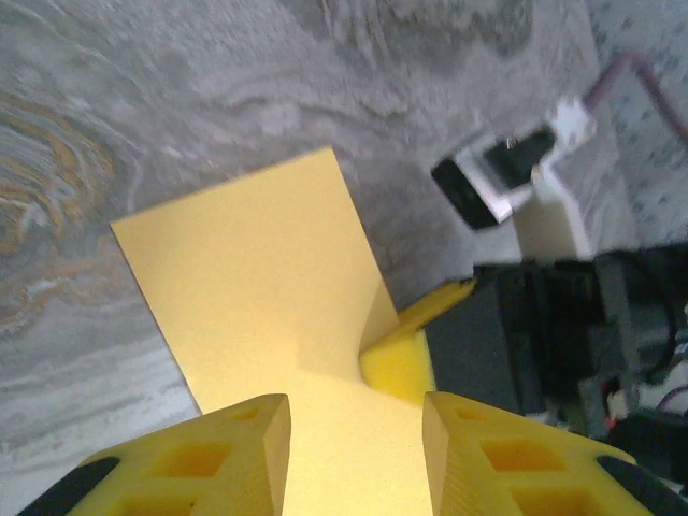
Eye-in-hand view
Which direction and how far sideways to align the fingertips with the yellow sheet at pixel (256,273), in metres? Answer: 0.041 to the left
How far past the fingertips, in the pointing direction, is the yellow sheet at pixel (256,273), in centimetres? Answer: 8.6
